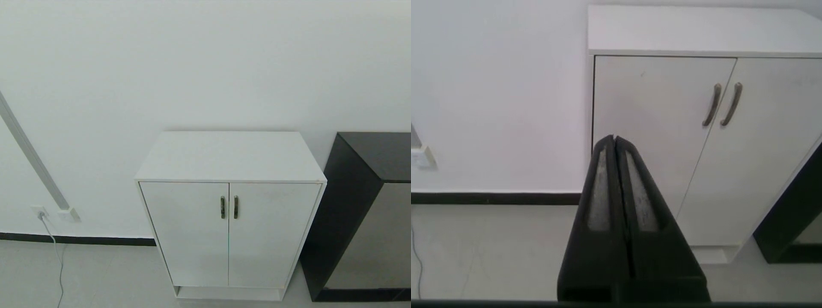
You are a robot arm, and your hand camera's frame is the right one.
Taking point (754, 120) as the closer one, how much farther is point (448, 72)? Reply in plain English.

Roughly 142 mm.

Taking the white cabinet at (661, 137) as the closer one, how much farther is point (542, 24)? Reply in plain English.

Roughly 88 mm.

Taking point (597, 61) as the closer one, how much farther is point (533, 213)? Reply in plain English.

Roughly 631 mm.

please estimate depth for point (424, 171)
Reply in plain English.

Point (424, 171) sits about 955 mm away.

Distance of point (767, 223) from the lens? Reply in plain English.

Approximately 1017 mm.

